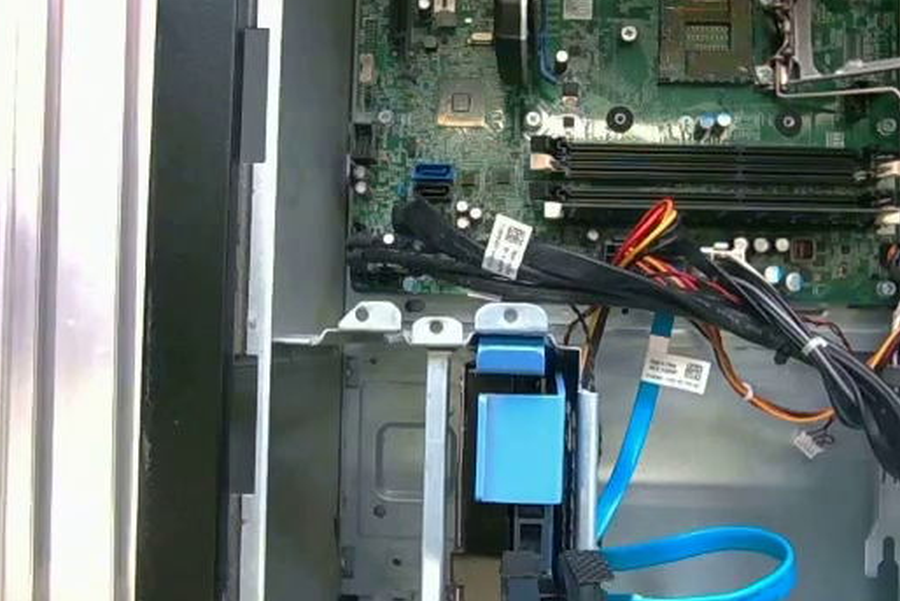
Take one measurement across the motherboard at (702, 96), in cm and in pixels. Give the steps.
Physical size: about 24.1 cm
Endpoints: (354, 96), (895, 96)
Size in the image = 895 - 354 = 541 px
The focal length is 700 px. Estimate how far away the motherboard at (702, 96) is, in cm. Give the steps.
Depth = focal length * physical size / size in the image = 700 * 24.1 / 541 = 31.2 cm
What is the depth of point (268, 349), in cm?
16.2
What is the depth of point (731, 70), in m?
0.308
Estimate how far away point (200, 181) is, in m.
0.155
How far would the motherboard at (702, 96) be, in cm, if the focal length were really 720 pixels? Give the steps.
Depth = focal length * physical size / size in the image = 720 * 24.1 / 541 = 32.1 cm
